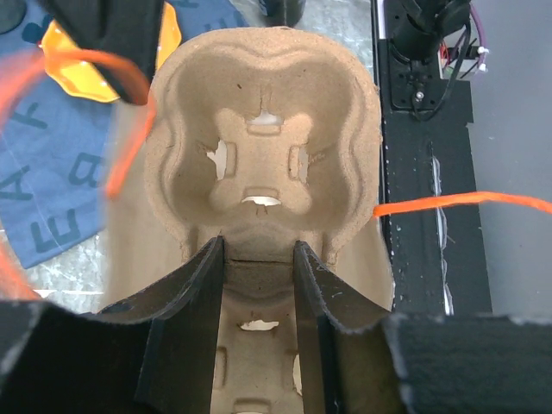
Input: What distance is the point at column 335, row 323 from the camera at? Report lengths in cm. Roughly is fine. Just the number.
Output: 6
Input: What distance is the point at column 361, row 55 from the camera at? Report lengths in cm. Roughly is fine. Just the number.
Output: 49
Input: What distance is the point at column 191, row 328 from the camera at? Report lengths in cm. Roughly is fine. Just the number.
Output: 8
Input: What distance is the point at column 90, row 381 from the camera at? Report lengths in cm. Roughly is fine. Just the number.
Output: 5
